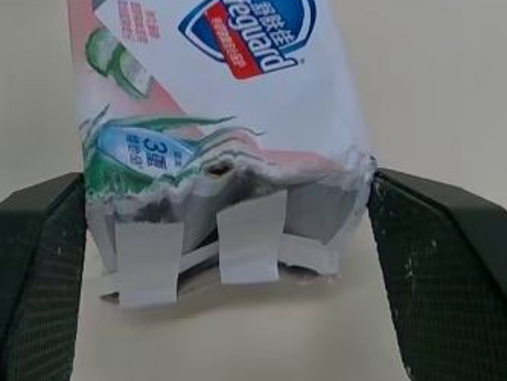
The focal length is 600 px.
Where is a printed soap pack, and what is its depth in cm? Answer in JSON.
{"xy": [229, 162], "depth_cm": 9.3}
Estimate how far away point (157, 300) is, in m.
0.11
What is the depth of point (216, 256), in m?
0.11
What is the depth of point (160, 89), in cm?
10.5
